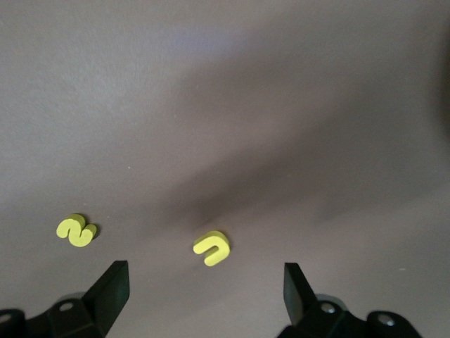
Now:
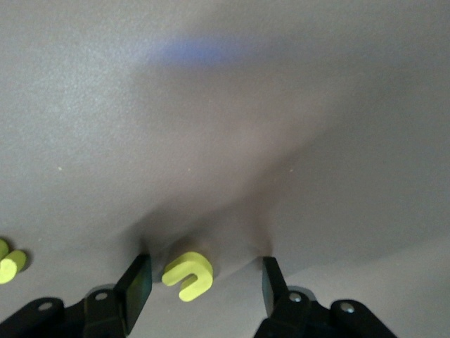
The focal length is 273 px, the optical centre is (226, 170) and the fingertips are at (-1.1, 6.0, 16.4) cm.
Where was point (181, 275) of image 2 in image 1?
[207, 246]
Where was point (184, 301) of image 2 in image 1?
[208, 265]
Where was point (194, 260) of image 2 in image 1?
[217, 236]
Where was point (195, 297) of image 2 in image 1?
[216, 263]
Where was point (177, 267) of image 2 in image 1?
[204, 241]
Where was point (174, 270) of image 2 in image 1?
[201, 242]
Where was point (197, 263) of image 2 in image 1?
[219, 237]
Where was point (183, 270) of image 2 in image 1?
[208, 242]
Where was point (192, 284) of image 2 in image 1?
[214, 253]
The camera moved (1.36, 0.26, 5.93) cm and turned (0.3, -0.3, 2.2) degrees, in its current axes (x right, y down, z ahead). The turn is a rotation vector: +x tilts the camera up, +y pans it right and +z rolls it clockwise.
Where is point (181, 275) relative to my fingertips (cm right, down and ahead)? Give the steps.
In image 1: (207, 246)
Lens distortion: small
Without the rotation = (207, 246) rotated by (-0.3, 0.3, -2.2) degrees = (211, 248)
Parallax in x = 211 − 181 = 30 px
Pixels from centre = 211 − 226 = -15 px
Depth = (focal length × move right − pixels from centre × move ahead) / parallax = (273 × 1.36 − (-15) × 5.93) / 30 = (371.28 − (-88.95)) / 30 = 460.23 / 30 = 15.3 cm
Right of the camera = (x − centre x) × depth / focal length = (181 − 226) × 15.3 / 273 = -2.5 cm
Down from the camera = (y − centre y) × depth / focal length = (275 − 170) × 15.3 / 273 = 5.9 cm
Offset = (right, down, depth) − fingertips = (-2.5, 5.9, 15.3) − (-1.1, 6.0, 16.4) = (-1.4, -0.1, -1.1) cm
Is that point where the fingertips would close? yes
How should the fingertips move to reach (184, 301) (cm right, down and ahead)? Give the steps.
In image 1: (208, 265)
Lens distortion: small
Without the rotation = (208, 265) rotated by (-0.3, 0.3, -2.2) degrees = (213, 267)
Parallax in y = 267 − 301 = -34 px
Pixels from centre = 267 − 170 = 97 px
Depth = (focal length × move down − pixels from centre × move ahead) / parallax = (273 × 0.26 − 97 × 5.93) / (-34) = (70.98 − 575.21) / (-34) = -504.23 / (-34) = 14.8 cm
Right of the camera = (x − centre x) × depth / focal length = (184 − 226) × 14.8 / 273 = -2.3 cm
Down from the camera = (y − centre y) × depth / focal length = (301 − 170) × 14.8 / 273 = 7.1 cm
Offset = (right, down, depth) − fingertips = (-2.3, 7.1, 14.8) − (-1.1, 6.0, 16.4) = (-1.2, 1.1, -1.6) cm
Is that point where the fingertips would close? yes
